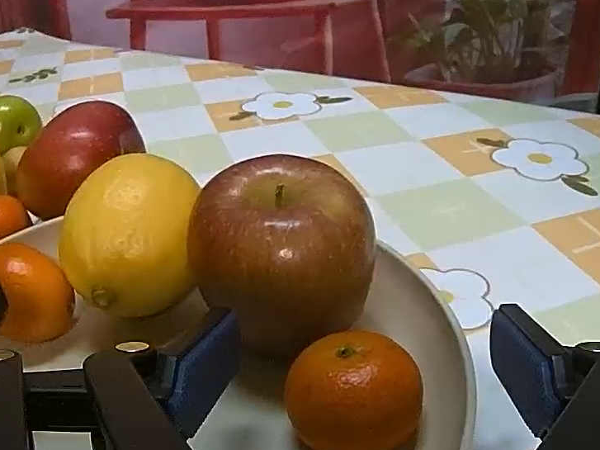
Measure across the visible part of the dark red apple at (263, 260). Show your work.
True size ≈ 5.8 cm
Opposite edges: (202, 293), (366, 206)
Size in the image = sqrt((366 - 202)^2 + (293 - 206)^2) = 186 px
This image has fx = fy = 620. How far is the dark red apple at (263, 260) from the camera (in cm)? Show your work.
Depth = focal length * true size / size in the image = 620 * 5.8 / 186 = 19.3 cm
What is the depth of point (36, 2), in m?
0.824
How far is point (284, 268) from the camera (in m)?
0.172
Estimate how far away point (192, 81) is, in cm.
47.0
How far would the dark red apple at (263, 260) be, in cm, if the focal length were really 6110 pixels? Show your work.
Depth = focal length * true size / size in the image = 6110 * 5.8 / 186 = 190.5 cm
